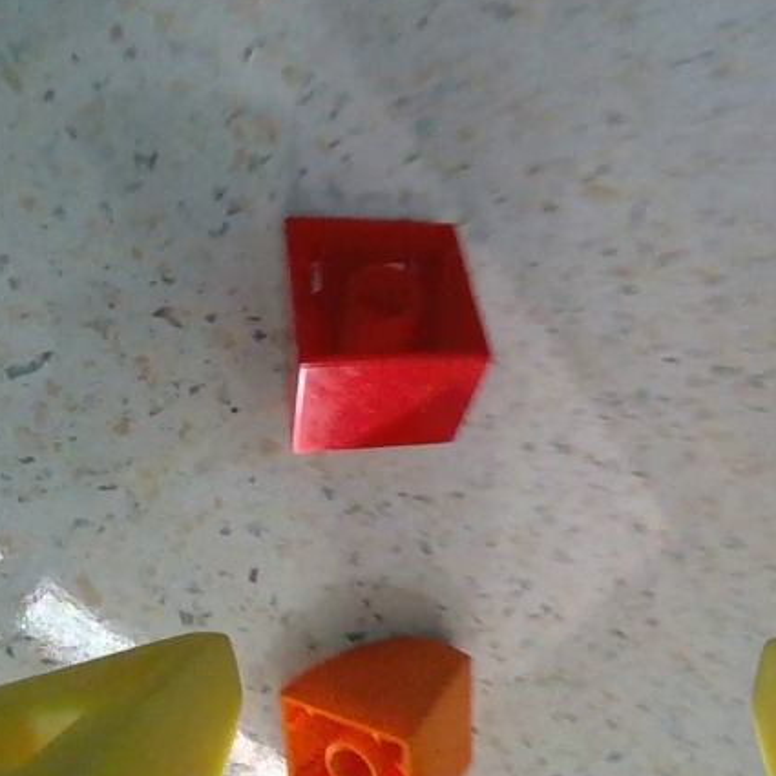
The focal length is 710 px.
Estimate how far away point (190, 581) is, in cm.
14.3
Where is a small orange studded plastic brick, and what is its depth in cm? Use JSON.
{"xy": [378, 731], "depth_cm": 13.7}
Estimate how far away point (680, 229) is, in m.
0.16
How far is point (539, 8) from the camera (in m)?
0.13
